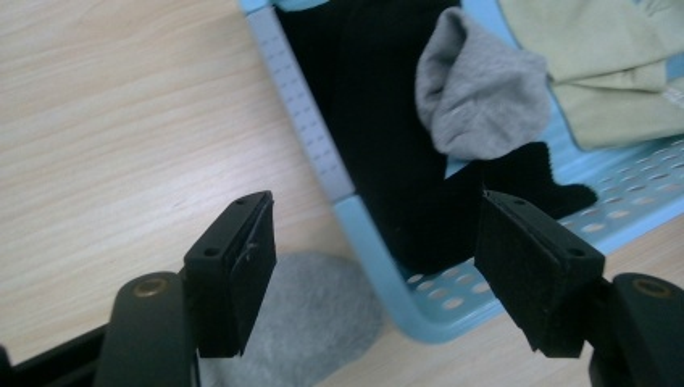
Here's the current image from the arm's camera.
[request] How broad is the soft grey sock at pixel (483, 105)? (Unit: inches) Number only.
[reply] 3.3
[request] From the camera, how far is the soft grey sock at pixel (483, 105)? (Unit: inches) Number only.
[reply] 7.9
